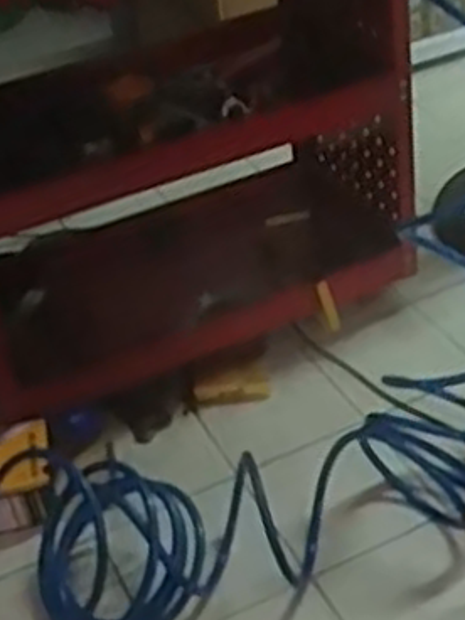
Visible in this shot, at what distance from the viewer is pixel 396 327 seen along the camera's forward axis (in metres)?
1.623

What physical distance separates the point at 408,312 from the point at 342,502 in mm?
359

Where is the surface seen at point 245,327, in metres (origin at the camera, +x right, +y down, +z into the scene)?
(0.018, 0.023, 1.550)

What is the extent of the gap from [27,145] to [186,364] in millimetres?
376

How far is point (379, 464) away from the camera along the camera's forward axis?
4.600 feet

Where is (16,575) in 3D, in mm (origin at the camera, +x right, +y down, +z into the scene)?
(-265, 322, 1377)

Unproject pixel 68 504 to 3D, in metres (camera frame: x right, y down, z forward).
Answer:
(-0.196, 0.230, 1.336)

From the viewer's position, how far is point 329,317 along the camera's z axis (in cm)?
156.8

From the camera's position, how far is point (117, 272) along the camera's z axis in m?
1.774

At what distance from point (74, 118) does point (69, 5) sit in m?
1.273

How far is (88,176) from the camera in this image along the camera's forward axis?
4.464 feet

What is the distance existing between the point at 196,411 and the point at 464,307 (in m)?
0.431

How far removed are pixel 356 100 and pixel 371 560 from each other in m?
0.588

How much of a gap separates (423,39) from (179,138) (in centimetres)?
98.0

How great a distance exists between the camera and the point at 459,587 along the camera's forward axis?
1.285 metres

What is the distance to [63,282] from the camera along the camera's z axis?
1.762 m

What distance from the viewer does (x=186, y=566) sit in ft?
4.219

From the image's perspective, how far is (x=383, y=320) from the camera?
1657mm
